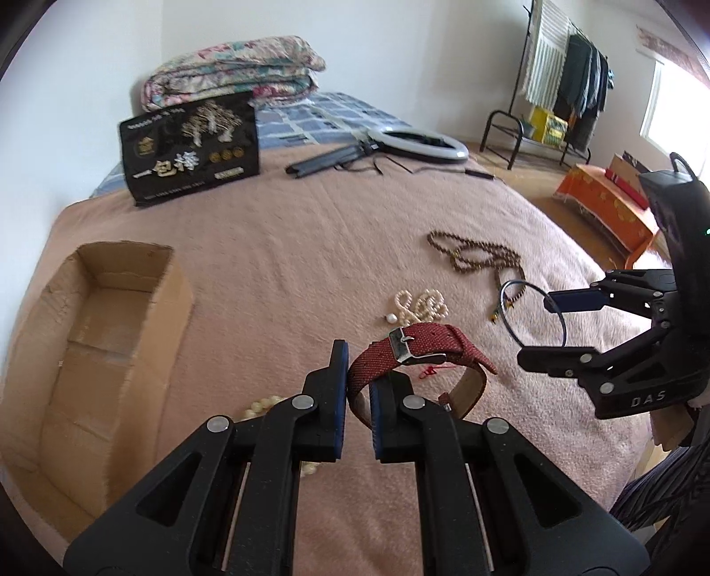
Query: Depth estimate for the point at (419, 95), please.
(A) 104 centimeters
(B) 216 centimeters
(C) 312 centimeters
(D) 150 centimeters
Result: (D) 150 centimeters
Query: Depth estimate for the red woven watch strap at (422, 350), please.
(A) 10 centimeters
(B) 16 centimeters
Result: (A) 10 centimeters
Query: Depth estimate for the folded quilt at (231, 71), please.
(A) 254 centimeters
(B) 72 centimeters
(C) 38 centimeters
(D) 135 centimeters
Result: (B) 72 centimeters
